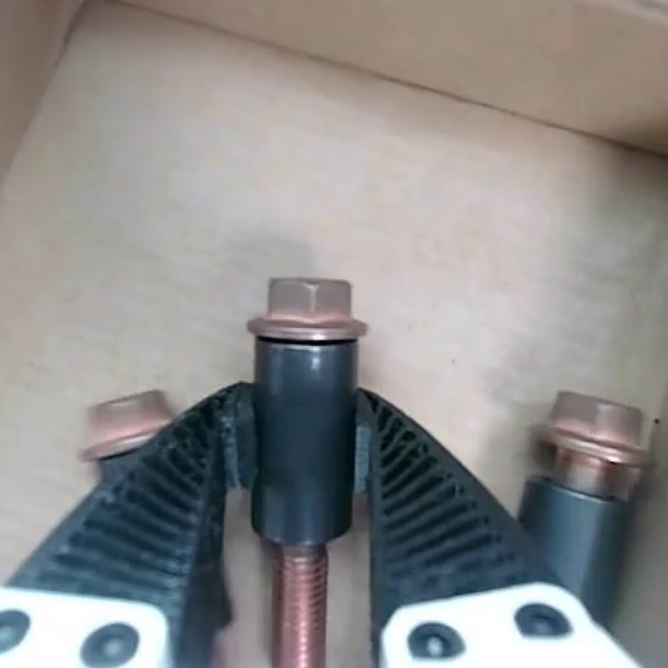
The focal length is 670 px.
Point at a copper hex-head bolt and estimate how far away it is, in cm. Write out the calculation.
Location: (594, 434)
Opposite edges: (578, 489), (601, 400)
Size in the image = sqrt((601 - 578)**2 + (489 - 400)**2) = 92 px
Real size ~ 1.7 cm
Depth = focal length * real size / size in the image = 670 * 1.7 / 92 = 12.4 cm
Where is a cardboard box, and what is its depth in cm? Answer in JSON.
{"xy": [535, 152], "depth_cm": 14.9}
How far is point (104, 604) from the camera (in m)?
0.077
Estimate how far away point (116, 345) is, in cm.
15.5
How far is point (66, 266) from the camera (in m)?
0.158
